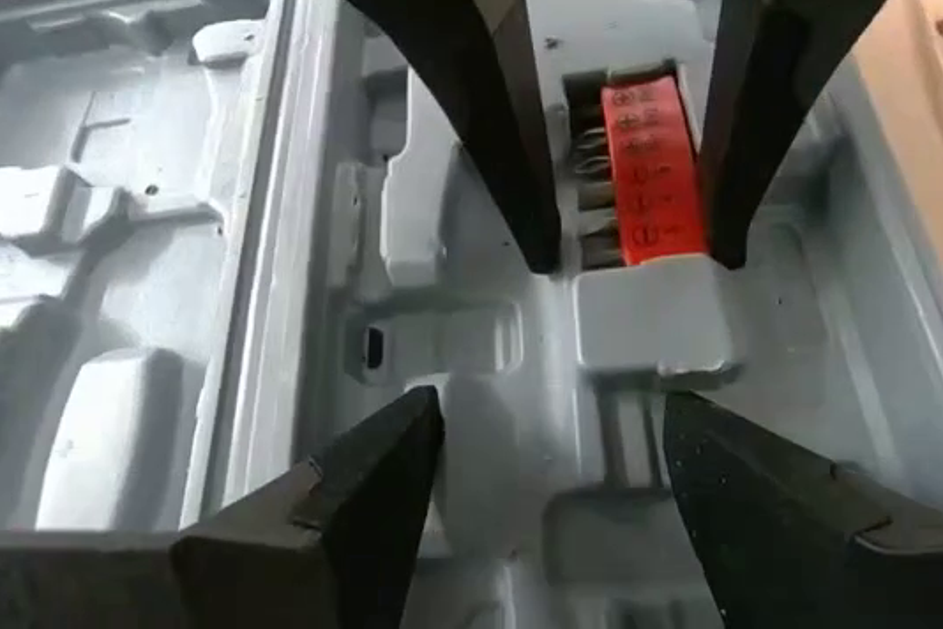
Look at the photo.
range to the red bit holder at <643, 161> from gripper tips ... 57 mm
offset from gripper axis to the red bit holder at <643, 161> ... 21 mm right; 45 mm up
